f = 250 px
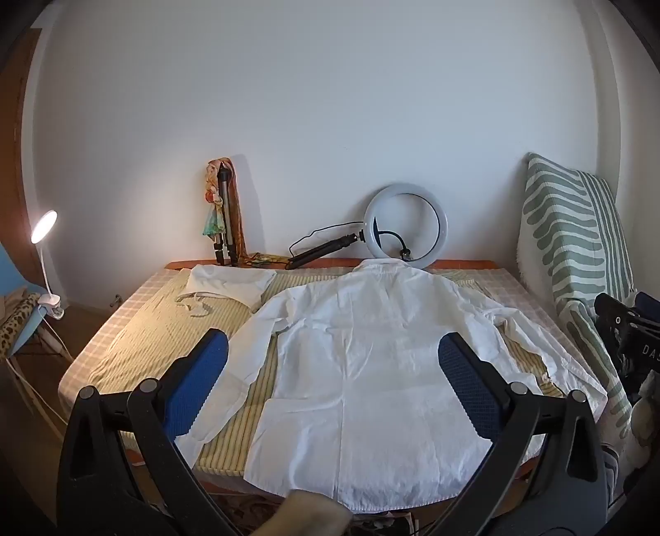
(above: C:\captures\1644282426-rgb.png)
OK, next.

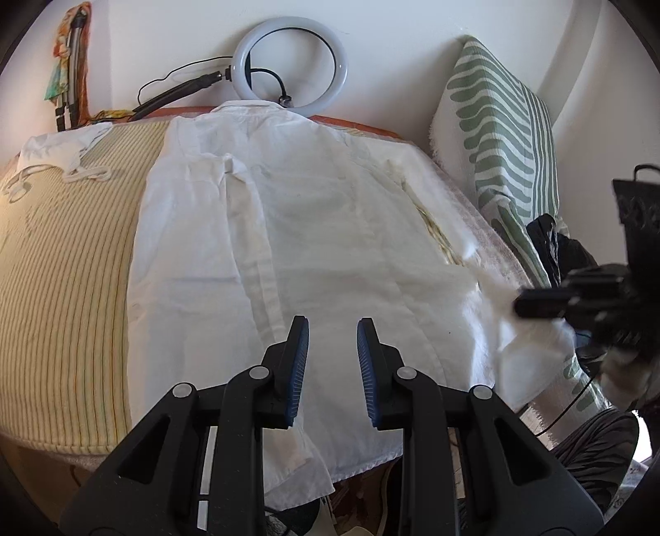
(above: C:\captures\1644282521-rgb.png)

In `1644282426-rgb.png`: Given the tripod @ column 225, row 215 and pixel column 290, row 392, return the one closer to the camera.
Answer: pixel column 290, row 392
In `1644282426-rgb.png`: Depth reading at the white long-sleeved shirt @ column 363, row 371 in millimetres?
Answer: 384
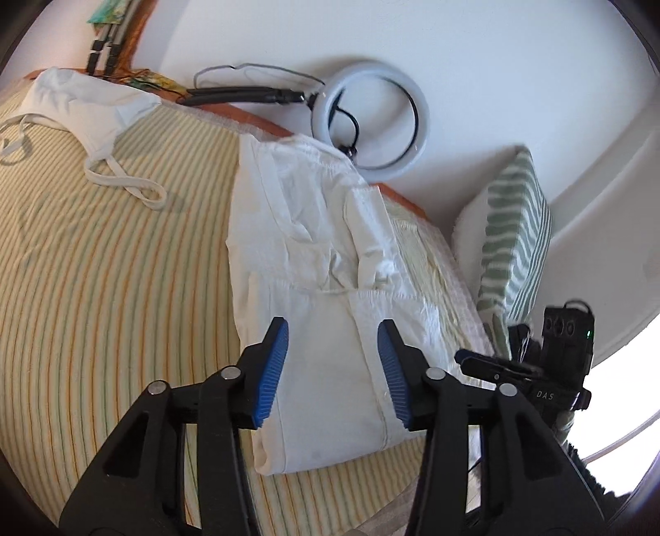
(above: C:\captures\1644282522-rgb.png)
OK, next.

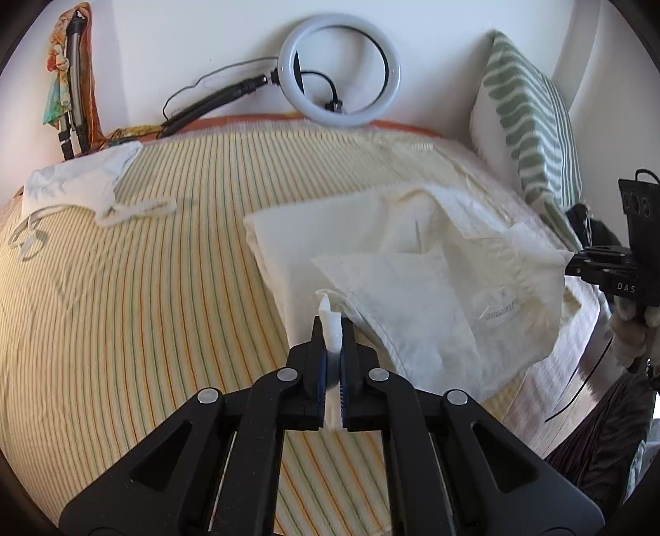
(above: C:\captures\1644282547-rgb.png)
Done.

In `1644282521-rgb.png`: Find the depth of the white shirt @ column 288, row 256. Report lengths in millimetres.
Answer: 223
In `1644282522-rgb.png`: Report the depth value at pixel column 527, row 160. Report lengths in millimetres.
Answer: 551
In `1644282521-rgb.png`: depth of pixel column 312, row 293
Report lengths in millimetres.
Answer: 205
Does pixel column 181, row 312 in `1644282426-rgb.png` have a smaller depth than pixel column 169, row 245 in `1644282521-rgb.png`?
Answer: No
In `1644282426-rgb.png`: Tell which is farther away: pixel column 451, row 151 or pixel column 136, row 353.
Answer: pixel column 451, row 151
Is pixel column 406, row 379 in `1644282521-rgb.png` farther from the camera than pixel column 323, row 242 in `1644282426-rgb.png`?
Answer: No
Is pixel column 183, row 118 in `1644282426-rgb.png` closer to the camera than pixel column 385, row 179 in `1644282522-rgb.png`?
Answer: No
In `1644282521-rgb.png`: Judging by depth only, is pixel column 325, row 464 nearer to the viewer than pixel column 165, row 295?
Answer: Yes
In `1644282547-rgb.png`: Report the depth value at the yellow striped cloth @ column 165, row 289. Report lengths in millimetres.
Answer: 169
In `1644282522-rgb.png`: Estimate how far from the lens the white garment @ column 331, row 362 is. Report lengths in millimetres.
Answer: 213
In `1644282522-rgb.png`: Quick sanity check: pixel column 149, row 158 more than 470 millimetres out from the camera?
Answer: No
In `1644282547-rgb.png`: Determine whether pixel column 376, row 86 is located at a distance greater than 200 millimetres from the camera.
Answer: Yes
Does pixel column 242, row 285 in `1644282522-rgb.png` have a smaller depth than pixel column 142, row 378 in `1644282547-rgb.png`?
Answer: No
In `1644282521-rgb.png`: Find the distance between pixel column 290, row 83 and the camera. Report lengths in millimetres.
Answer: 476
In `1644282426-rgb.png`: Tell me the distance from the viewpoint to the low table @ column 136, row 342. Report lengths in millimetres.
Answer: 419
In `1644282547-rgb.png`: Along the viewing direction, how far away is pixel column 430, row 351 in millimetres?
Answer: 132
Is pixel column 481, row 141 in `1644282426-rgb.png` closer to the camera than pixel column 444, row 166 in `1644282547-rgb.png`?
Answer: No
